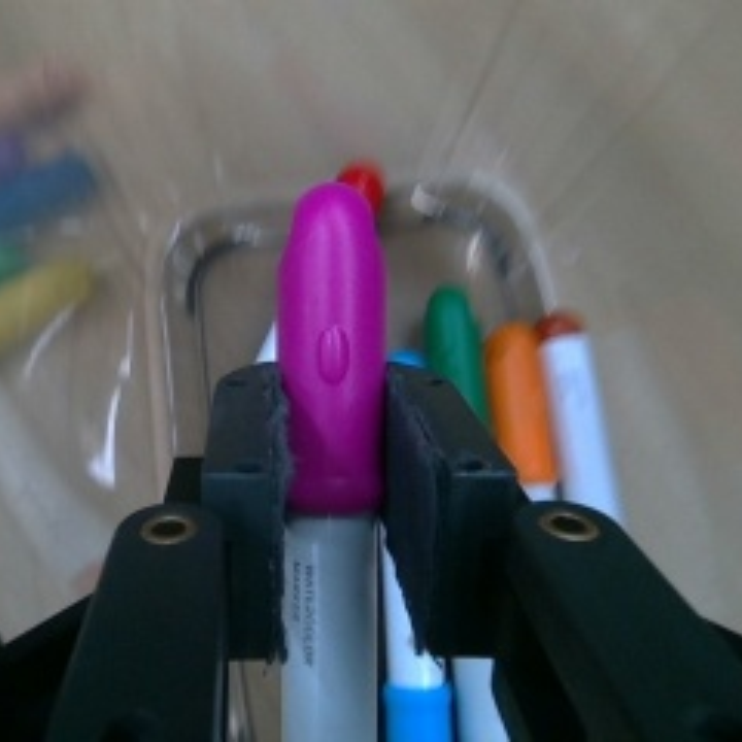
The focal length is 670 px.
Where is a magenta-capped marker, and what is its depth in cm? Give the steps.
Pixel: (332, 264)
Edges: (279, 347), (384, 347)
Size in the image = 384 - 279 = 105 px
True size ≈ 1.7 cm
Depth = focal length · true size / size in the image = 670 · 1.7 / 105 = 10.8 cm
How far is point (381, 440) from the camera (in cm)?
10.5
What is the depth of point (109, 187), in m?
0.225
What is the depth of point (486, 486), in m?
0.076
